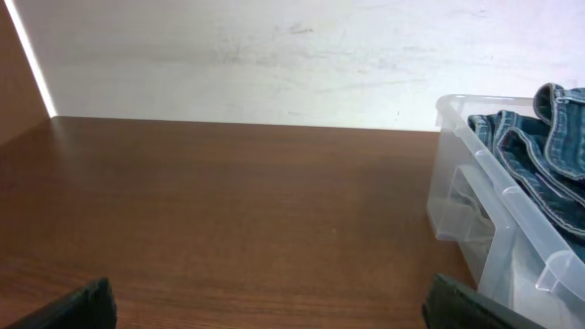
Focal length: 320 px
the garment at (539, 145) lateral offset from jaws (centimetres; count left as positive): -24.0
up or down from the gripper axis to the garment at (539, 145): down
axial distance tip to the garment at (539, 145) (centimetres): 20.0
